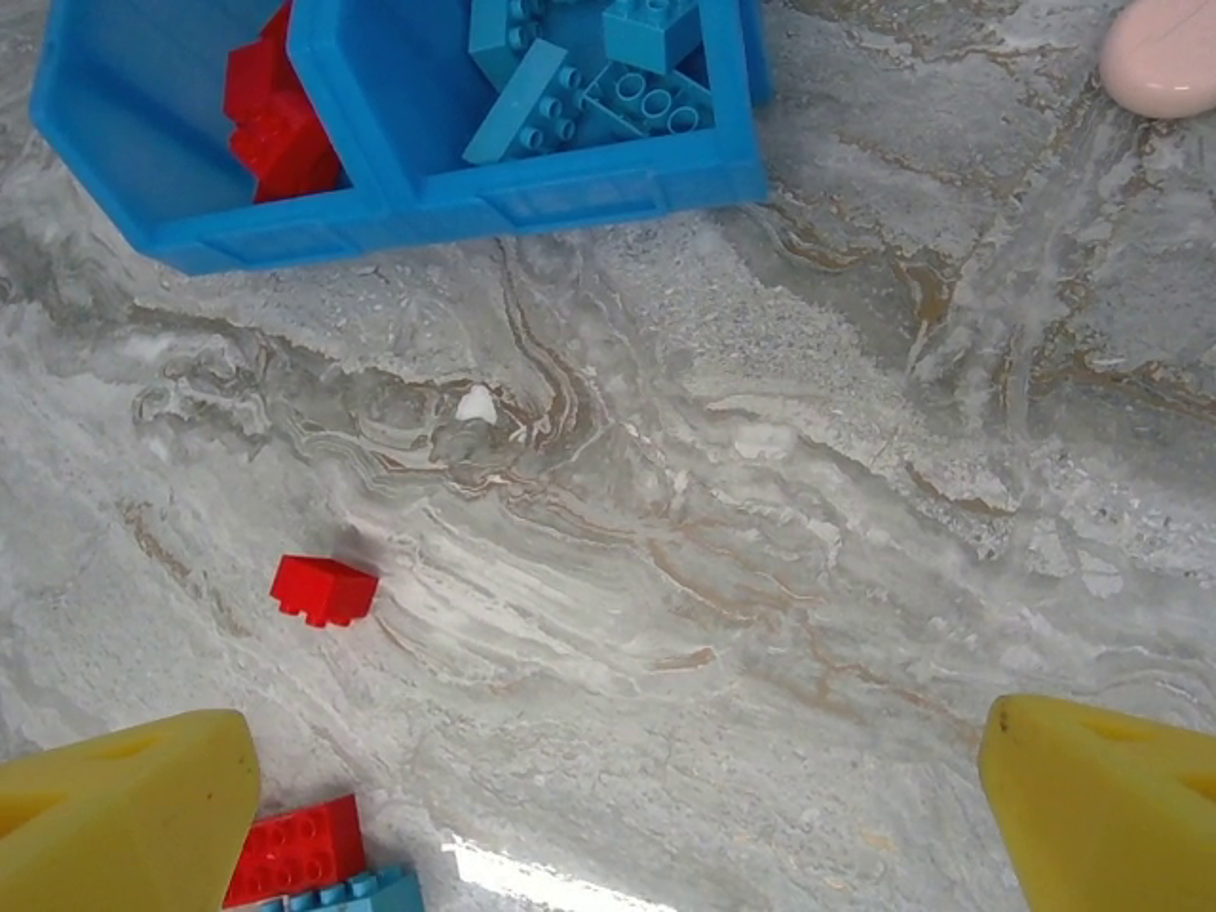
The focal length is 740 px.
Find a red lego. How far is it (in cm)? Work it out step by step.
Location: (323, 589)
Edges: (275, 575), (368, 609)
Span in pixels = √((368 − 275)² + (609 − 575)²) = 99 px
Actual span ≈ 4.3 cm
Distance from the camera = focal length × actual span ÷ span in pixels = 740 × 4.3 ÷ 99 = 32.1 cm
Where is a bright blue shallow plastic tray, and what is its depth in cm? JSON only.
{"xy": [128, 84], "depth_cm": 35.3}
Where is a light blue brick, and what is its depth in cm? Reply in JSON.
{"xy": [652, 37], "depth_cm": 30.1}
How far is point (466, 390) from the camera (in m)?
0.350
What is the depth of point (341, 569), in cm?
33.5
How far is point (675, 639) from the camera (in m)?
0.296
